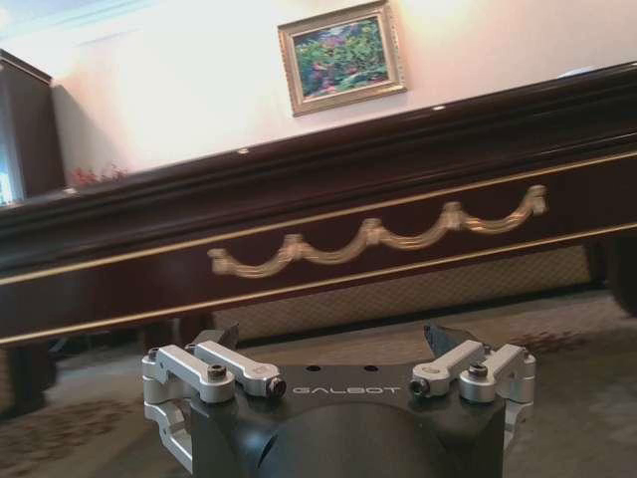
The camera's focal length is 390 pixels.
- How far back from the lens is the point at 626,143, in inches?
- 19.4 inches
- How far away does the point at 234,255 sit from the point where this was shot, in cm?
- 55.5 centimeters
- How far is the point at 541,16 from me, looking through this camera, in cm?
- 255.5 centimeters
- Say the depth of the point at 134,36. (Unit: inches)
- 115.3 inches
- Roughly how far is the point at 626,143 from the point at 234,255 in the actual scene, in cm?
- 53.6 centimeters
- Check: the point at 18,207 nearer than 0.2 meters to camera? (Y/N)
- N
